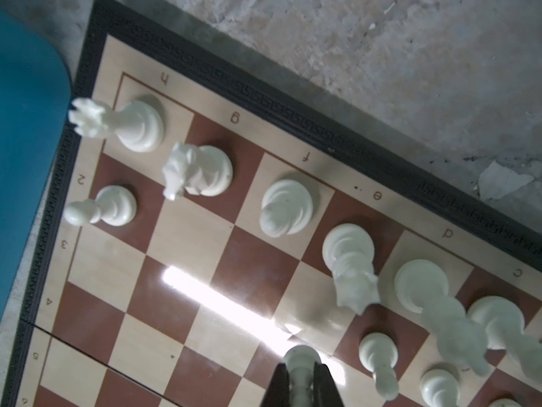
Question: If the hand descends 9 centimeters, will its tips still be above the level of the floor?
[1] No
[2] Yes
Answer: 1

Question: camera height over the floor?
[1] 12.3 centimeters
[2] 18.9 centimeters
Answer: 1

